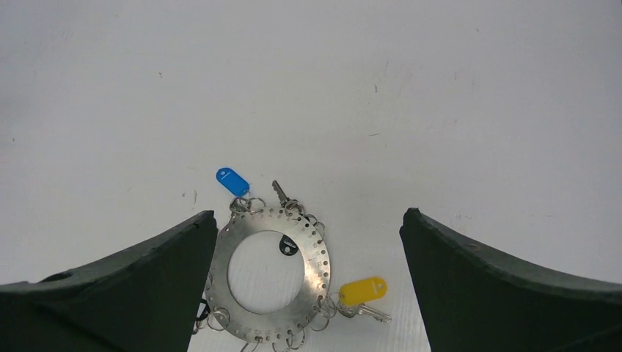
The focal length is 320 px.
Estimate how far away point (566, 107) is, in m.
0.36
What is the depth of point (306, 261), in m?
0.34
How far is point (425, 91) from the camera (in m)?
0.40
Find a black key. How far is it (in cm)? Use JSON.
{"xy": [288, 246], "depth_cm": 35.0}
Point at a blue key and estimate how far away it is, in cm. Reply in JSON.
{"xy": [232, 181], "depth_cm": 38.2}
